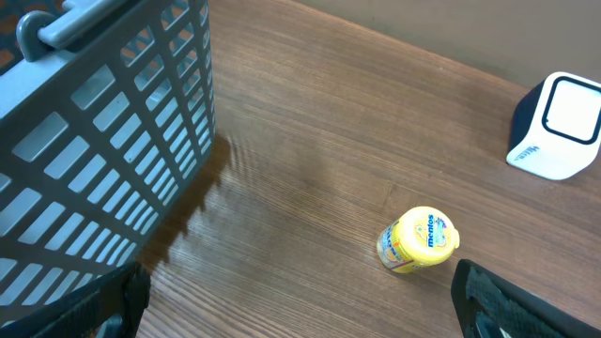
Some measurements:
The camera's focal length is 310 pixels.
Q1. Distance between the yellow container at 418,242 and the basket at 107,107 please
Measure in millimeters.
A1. Approximately 274 mm.

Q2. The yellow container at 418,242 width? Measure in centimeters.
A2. That'd be about 5.2 cm.

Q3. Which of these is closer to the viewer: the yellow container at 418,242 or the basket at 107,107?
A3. Pretty sure it's the basket.

